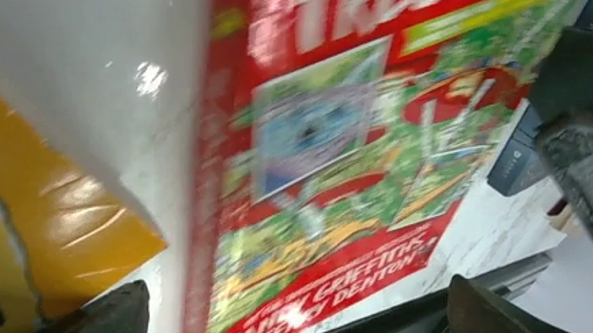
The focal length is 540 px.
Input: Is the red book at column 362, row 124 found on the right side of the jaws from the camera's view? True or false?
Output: true
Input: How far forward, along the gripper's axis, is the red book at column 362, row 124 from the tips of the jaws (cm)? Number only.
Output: 3.3
